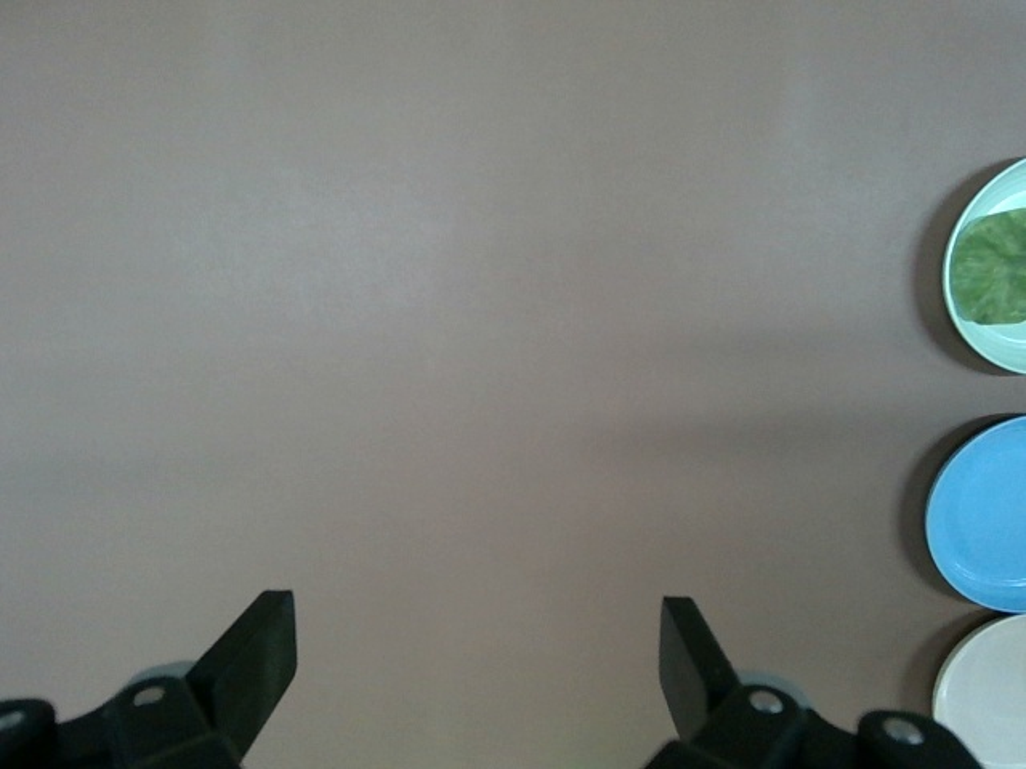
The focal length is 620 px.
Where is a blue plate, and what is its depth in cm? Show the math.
Location: (978, 497)
Edges: (976, 438), (976, 601)
Size in pixels = 601 − 438 = 163 px
Actual size ≈ 15.5 cm
Distance from the camera = focal length × actual size ÷ size in pixels = 620 × 15.5 ÷ 163 = 59.0 cm
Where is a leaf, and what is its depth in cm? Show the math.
Location: (988, 257)
Edges: (987, 217), (987, 324)
Size in pixels = 324 − 217 = 107 px
Actual size ≈ 9.4 cm
Distance from the camera = focal length × actual size ÷ size in pixels = 620 × 9.4 ÷ 107 = 54.5 cm
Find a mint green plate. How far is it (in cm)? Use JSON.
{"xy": [999, 343], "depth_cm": 54.6}
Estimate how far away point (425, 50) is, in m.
0.563
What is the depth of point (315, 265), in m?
0.598
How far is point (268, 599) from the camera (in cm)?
14.7
